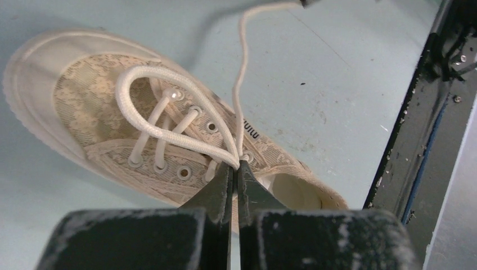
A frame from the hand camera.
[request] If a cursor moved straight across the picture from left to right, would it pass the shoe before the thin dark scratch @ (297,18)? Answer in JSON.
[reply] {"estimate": "yes"}
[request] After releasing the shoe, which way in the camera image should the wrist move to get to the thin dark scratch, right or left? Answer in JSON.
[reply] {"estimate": "right"}
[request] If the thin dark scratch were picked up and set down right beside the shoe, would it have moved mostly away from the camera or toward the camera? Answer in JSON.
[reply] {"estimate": "toward the camera"}
